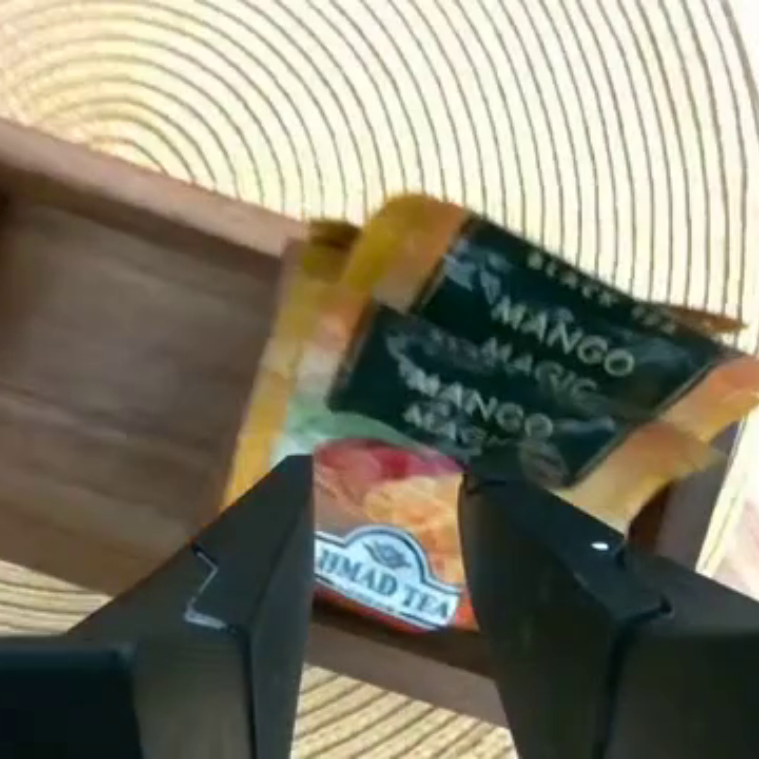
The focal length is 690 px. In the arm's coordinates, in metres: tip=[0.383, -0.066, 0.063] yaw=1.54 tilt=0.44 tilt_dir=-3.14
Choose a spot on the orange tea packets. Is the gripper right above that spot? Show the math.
Orange tea packets: pixel (528, 361)
Going straight down, the gripper lands at: (397, 488)
Offset right in the picture ≈ 0.018 m
Offset up in the picture ≈ 0.021 m
Picture right, in the arm's axes = (cos(yaw), sin(yaw)) = (cos(1.54), sin(1.54)) = (0.031, 1.000)
Picture up, in the arm's axes = (-sin(yaw), cos(yaw)) = (-1.000, 0.031)
Move = offset right * picture right + offset up * picture up = 0.018 * (0.031, 1.000) + 0.021 * (-1.000, 0.031) = (-0.020, 0.019) m
New position = tip + move = (0.383, -0.066) + (-0.020, 0.019) = (0.363, -0.047) m
Length of the move = sqrt((-0.020)^2 + 0.019^2) = 0.028 m
Lined up (within 0.02 m)? 0.028 >= 0.02, so no
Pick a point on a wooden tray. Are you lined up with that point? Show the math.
Wooden tray: pixel (64, 317)
Going straight down, the gripper lands at: (397, 488)
Offset right in the picture ≈ -0.085 m
Offset up in the picture ≈ 0.040 m
Picture right, in the arm's axes = (cos(yaw), sin(yaw)) = (cos(1.54), sin(1.54)) = (0.031, 1.000)
Picture up, in the arm's axes = (-sin(yaw), cos(yaw)) = (-1.000, 0.031)
Move = offset right * picture right + offset up * picture up = -0.085 * (0.031, 1.000) + 0.040 * (-1.000, 0.031) = (-0.043, -0.084) m
New position = tip + move = (0.383, -0.066) + (-0.043, -0.084) = (0.340, -0.150) m
Length of the move = sqrt((-0.043)^2 + (-0.084)^2) = 0.094 m
Lined up (within 0.02 m)? 0.094 >= 0.02, so no
